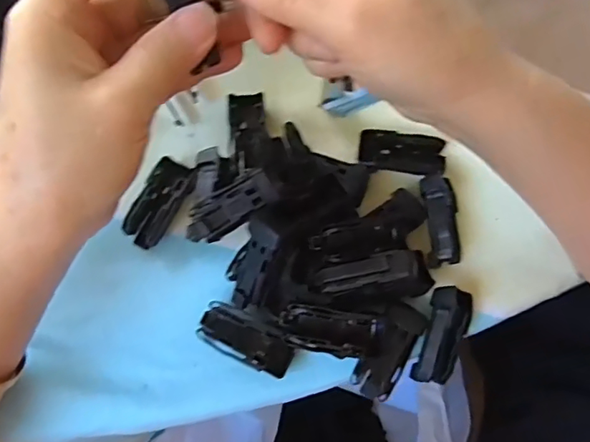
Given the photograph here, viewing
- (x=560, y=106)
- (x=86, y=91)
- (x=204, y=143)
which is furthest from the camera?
(x=204, y=143)

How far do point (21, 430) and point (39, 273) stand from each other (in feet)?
0.313

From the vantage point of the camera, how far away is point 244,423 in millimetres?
503

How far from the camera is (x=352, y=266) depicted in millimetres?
246

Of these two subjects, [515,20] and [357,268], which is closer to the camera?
[357,268]

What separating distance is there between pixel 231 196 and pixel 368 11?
0.108 meters

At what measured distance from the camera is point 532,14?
332 millimetres

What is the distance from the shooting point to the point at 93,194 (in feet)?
0.608

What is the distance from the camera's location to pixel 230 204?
25.6cm

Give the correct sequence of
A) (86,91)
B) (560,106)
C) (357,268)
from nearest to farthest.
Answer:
(86,91) → (560,106) → (357,268)

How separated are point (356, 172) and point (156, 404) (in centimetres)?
15.2

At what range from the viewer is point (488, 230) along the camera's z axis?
285mm

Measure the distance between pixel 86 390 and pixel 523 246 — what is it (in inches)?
9.04

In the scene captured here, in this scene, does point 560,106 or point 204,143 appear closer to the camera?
point 560,106

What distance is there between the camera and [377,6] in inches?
7.26

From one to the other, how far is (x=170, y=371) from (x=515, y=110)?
19.2cm

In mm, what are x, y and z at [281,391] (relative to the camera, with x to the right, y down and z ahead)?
(-7, 83, 263)

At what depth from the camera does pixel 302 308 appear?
0.240 metres

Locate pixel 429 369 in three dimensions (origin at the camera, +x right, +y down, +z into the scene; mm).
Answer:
(62, 68, 249)

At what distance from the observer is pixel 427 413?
36.4 cm

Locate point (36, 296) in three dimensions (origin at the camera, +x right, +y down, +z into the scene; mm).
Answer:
(-100, 29, 210)

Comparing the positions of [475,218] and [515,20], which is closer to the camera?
[475,218]

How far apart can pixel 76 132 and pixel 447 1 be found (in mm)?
133
